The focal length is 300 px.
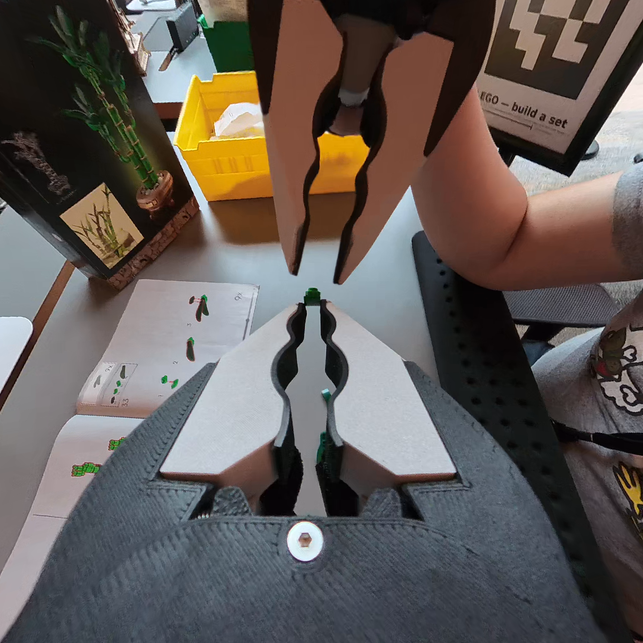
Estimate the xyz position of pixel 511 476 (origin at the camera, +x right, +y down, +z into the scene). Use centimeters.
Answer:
(4.0, 3.3, 6.3)

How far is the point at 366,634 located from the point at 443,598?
0.041ft

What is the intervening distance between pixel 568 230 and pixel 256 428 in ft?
1.16

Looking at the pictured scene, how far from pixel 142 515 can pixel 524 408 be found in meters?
0.35

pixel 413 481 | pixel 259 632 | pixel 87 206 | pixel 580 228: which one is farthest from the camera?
pixel 87 206

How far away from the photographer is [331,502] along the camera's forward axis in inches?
11.05

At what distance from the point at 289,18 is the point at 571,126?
53.9 cm

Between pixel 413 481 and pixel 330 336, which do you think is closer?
pixel 413 481

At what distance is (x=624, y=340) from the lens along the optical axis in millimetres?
292

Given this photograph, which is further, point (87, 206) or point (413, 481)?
point (87, 206)

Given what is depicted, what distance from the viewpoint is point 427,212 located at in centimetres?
31.6

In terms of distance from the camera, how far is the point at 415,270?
432 mm

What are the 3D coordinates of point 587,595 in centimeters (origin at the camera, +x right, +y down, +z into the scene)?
(20.7, 21.4, 23.1)

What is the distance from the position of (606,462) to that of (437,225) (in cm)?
27.8

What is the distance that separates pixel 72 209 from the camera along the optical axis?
32.9cm

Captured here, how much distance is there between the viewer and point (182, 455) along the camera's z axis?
6.6 cm

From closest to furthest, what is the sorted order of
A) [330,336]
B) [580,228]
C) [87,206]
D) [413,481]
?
1. [413,481]
2. [330,336]
3. [580,228]
4. [87,206]

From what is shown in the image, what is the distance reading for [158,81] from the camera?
2.315ft

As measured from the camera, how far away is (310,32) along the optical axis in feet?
0.39

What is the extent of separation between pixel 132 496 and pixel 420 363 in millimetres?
337

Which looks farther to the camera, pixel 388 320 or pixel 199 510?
pixel 388 320

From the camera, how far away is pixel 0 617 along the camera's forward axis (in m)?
0.24

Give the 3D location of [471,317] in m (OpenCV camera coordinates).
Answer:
(0.180, -0.003, 0.366)
